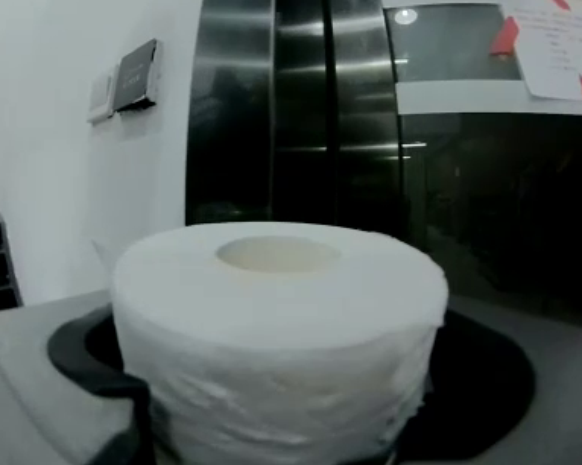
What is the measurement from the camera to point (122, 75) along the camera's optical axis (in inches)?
8.88

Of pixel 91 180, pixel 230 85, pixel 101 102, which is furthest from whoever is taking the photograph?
pixel 91 180

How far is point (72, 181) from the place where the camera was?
1.089 feet

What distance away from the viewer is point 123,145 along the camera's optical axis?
257 mm

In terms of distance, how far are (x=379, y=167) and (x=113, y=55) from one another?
481 millimetres

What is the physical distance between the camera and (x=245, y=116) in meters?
0.138

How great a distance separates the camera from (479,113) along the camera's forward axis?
254 millimetres

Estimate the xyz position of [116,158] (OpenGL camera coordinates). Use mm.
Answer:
(-252, 94, -267)

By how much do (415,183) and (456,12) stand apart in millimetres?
301

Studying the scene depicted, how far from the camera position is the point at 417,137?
0.961ft

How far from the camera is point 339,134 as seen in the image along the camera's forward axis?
1.033ft

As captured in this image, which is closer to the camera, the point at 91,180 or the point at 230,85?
the point at 230,85

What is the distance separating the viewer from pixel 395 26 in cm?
25.7

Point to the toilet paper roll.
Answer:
[277,351]

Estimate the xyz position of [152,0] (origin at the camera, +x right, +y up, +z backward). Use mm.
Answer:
(-222, 351, -205)

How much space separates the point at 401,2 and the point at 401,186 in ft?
1.042

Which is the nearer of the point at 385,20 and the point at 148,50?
the point at 148,50

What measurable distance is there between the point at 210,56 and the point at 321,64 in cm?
23.5
